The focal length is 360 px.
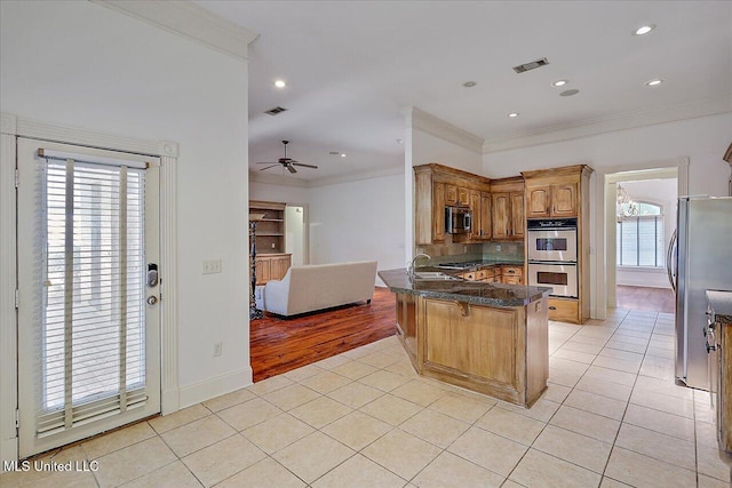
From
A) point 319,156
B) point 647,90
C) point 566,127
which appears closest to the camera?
point 647,90

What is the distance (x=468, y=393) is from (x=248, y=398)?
6.10ft

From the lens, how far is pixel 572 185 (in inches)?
214

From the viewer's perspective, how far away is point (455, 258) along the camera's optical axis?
20.6ft

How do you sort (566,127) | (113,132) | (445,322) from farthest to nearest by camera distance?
(566,127) > (445,322) > (113,132)

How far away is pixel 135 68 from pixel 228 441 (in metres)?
2.70

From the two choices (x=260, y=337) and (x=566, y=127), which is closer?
(x=260, y=337)

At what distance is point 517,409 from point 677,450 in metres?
0.95

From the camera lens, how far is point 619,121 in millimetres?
5453

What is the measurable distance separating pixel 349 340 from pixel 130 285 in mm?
2769

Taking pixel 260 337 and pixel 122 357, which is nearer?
pixel 122 357

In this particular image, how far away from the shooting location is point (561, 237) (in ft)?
18.2

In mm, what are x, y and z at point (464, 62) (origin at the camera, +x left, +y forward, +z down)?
(-1026, 3777, -1886)

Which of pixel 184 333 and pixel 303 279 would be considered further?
pixel 303 279

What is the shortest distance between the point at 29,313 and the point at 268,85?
10.5 ft

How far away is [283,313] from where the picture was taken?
5.81 meters

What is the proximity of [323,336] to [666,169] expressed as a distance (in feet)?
18.7

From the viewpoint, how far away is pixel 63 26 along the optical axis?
7.66 feet

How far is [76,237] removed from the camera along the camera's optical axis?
238 centimetres

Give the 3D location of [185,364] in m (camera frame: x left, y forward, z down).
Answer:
(1.44, 2.91, 0.96)

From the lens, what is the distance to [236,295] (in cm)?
323

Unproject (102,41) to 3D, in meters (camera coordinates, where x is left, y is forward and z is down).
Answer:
(1.80, 2.49, -1.38)

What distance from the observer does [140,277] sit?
2674 mm
